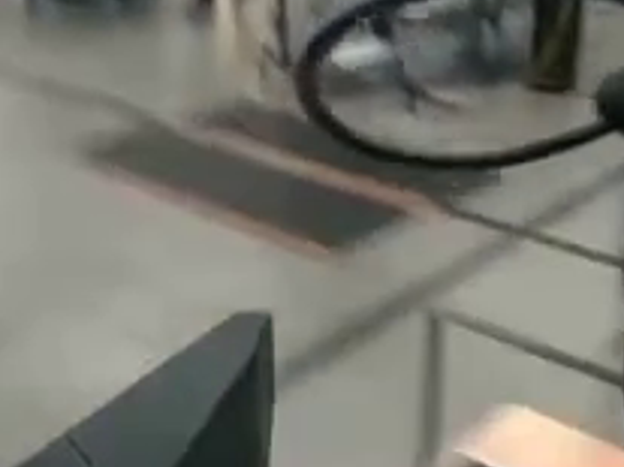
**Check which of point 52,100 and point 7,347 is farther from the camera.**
Point 52,100

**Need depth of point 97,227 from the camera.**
316 centimetres

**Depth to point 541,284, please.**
277 centimetres

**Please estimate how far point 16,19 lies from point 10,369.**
373 centimetres

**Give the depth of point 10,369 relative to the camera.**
242 centimetres

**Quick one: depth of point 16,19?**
567 centimetres

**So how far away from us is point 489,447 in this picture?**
74 centimetres

